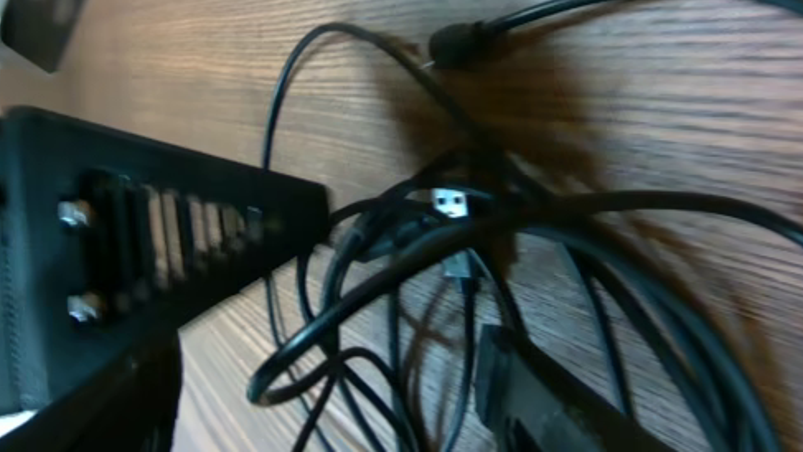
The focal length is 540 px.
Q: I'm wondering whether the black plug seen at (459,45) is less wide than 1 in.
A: yes
